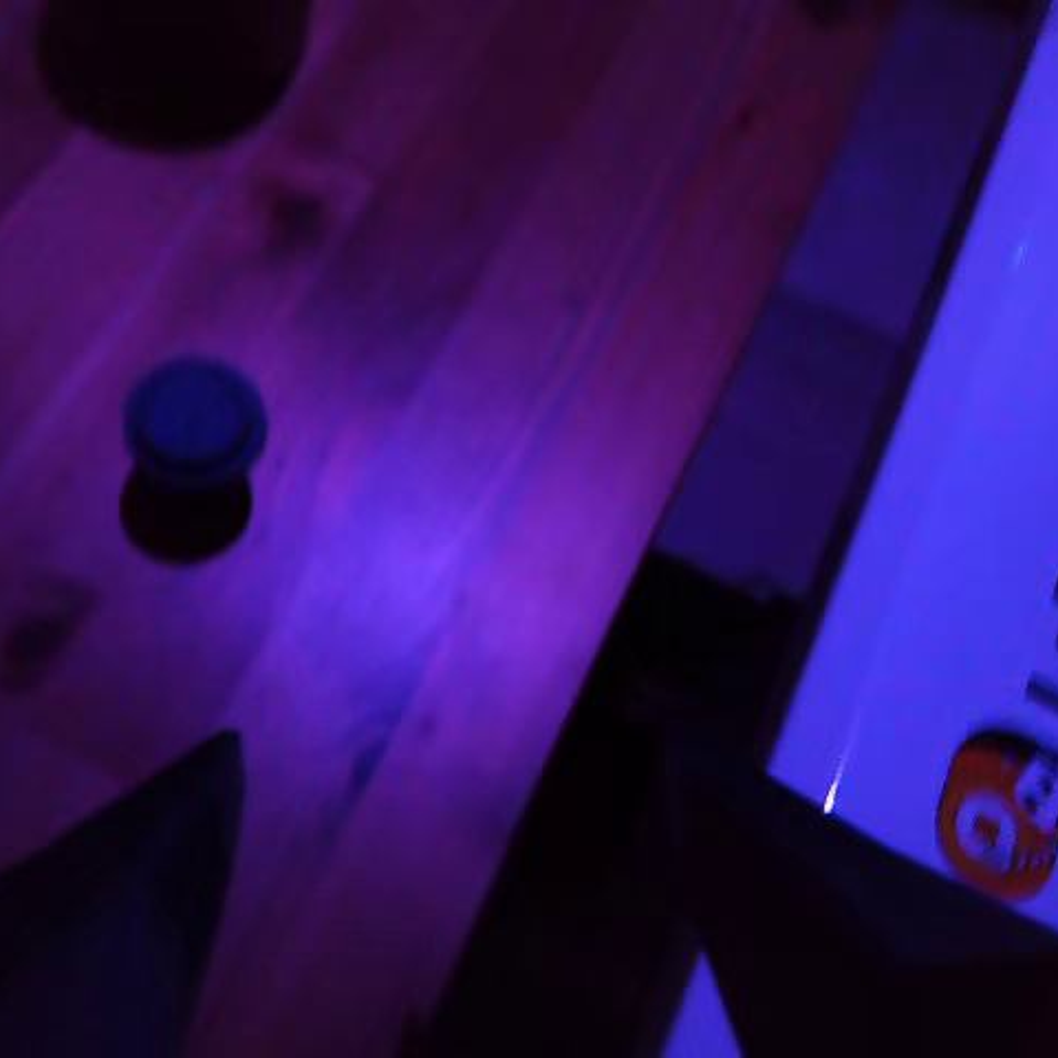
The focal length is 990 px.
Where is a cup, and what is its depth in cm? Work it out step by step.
Pixel: (170, 67)
Edge pixels: (42, 76), (292, 76)
Span in the image = 292 - 42 = 250 px
Physical span ≈ 8.2 cm
Distance = focal length × physical span / span in the image = 990 × 8.2 / 250 = 32.5 cm
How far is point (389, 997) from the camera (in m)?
0.257
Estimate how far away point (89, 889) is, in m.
0.087
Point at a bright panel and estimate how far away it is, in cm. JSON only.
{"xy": [975, 554], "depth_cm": 30.8}
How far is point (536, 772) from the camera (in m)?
0.279
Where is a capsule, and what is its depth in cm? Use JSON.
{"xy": [197, 422], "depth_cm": 25.4}
